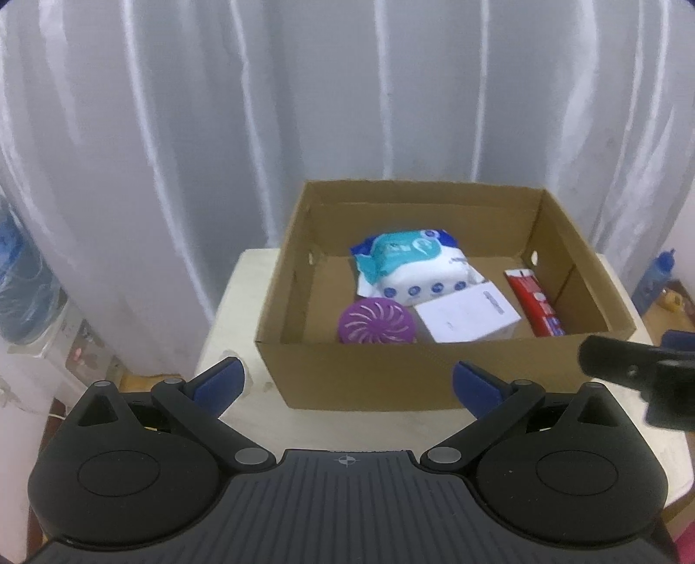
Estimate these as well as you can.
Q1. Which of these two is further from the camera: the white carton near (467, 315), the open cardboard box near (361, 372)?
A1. The white carton is deeper.

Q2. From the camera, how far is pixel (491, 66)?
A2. Looks like 0.368 m.

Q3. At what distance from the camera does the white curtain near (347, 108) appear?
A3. 0.378 m.

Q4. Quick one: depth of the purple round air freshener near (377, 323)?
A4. About 0.276 m from the camera.

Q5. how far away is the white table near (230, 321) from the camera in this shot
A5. Its depth is about 0.355 m.

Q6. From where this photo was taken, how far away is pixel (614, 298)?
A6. 0.206 m, roughly.

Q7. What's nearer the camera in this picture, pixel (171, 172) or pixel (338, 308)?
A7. Pixel (338, 308) is closer.

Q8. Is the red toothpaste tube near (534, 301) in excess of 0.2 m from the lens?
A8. yes

